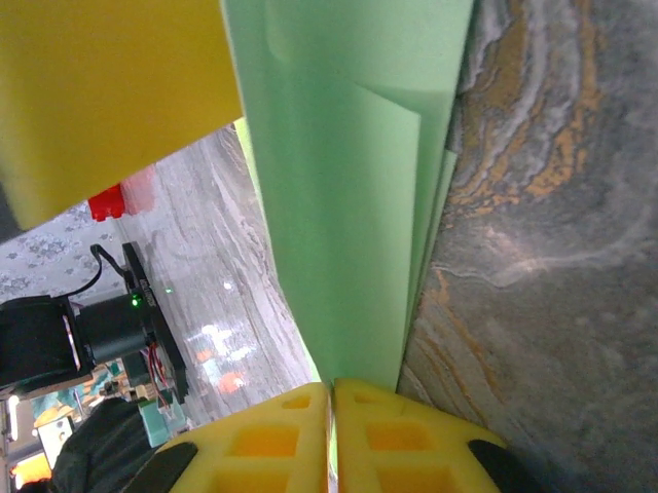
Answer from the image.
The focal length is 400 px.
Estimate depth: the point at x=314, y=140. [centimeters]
7.1
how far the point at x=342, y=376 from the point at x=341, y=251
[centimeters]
3.1
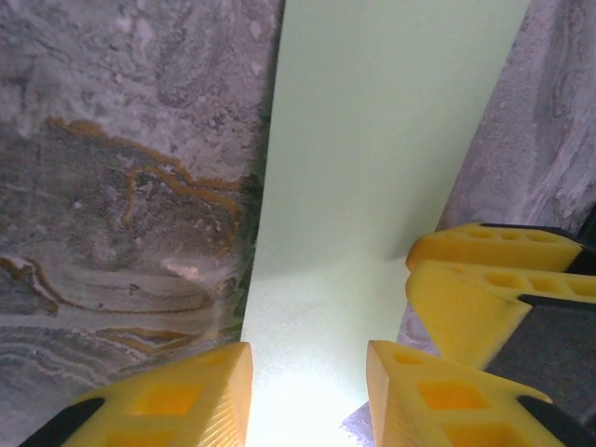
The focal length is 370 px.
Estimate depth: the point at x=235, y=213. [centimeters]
8.5
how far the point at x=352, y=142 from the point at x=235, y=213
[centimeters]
3.8
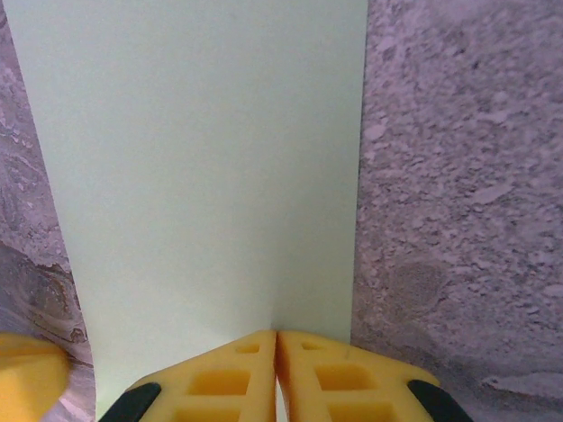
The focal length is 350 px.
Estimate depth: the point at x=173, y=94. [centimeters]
8.3
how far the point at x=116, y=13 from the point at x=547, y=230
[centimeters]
10.1
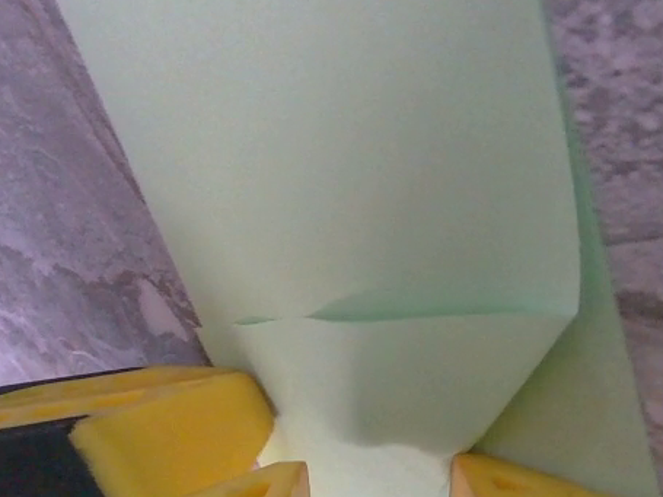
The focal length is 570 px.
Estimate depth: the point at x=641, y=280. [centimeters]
6.0
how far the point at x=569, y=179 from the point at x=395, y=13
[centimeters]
2.9
